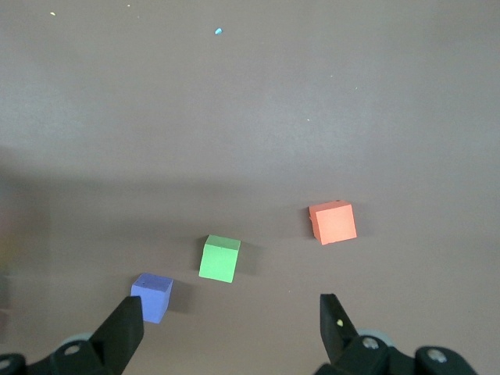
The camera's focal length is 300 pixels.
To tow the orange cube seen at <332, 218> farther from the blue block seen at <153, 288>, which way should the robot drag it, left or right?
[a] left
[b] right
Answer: [b]
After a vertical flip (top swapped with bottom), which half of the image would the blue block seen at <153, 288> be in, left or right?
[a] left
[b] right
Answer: [a]
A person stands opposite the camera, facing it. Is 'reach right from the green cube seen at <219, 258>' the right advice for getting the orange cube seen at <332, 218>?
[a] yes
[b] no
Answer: [b]
